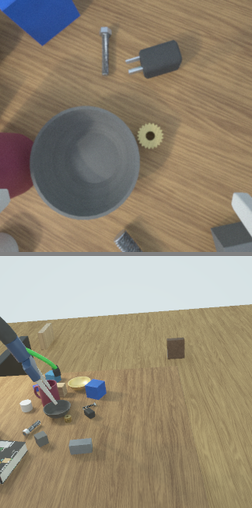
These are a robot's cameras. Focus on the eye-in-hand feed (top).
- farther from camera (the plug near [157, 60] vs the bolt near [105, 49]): the bolt
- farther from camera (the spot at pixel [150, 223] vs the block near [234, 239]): the spot at pixel [150, 223]
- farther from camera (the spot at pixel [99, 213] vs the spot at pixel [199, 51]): the spot at pixel [199, 51]
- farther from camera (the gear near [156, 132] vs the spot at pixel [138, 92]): the spot at pixel [138, 92]
